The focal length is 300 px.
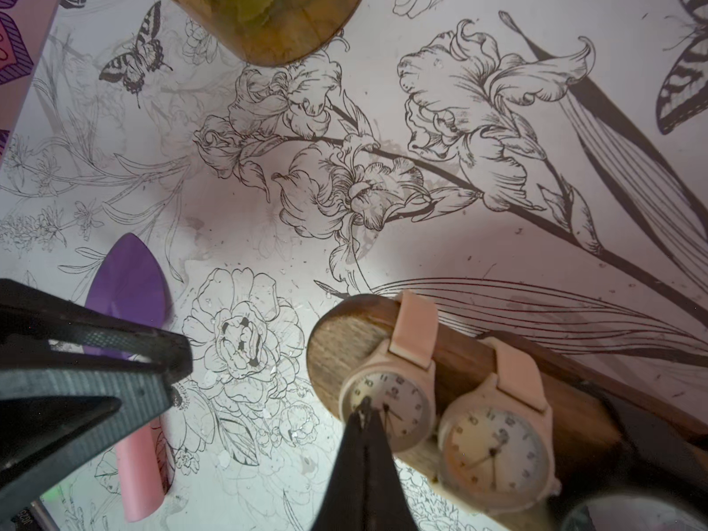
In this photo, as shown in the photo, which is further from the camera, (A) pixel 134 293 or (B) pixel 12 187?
(B) pixel 12 187

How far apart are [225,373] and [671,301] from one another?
0.282m

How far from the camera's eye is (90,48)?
0.298m

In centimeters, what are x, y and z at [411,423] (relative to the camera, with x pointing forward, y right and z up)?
(9.6, 1.8, -4.7)

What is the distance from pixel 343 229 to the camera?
206 mm

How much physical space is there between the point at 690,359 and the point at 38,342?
275 millimetres

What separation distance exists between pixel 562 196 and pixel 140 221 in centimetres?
32.4

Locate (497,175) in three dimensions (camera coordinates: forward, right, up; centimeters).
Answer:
(17.4, 8.5, 5.0)

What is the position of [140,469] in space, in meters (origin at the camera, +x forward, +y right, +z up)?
(0.236, -0.163, -0.145)

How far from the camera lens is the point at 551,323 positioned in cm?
16.4

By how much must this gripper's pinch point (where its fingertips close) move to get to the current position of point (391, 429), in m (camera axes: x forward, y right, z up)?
(0.002, 0.009, -0.001)

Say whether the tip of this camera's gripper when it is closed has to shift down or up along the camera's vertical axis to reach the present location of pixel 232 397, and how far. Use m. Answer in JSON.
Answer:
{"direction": "down", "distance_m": 0.045}

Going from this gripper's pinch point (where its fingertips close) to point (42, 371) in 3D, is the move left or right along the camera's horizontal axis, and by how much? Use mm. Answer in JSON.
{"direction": "left", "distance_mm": 95}

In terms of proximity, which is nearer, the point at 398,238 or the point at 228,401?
the point at 398,238

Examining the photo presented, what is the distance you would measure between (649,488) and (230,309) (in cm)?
23.6

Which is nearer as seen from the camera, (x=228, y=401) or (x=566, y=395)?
(x=566, y=395)

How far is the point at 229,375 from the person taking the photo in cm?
23.5

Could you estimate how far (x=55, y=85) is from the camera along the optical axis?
0.315 meters

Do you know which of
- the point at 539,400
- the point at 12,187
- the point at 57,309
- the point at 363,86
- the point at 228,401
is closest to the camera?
the point at 539,400

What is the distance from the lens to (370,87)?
20.2 centimetres

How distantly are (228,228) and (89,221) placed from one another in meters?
0.164

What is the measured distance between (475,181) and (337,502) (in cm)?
16.7

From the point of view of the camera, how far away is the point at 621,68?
0.155m

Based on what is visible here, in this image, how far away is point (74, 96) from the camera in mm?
304

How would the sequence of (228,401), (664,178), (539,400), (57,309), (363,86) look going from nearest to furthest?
(539,400)
(57,309)
(664,178)
(363,86)
(228,401)

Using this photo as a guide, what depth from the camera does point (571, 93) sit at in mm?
162

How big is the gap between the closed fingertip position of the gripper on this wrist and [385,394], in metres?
0.012
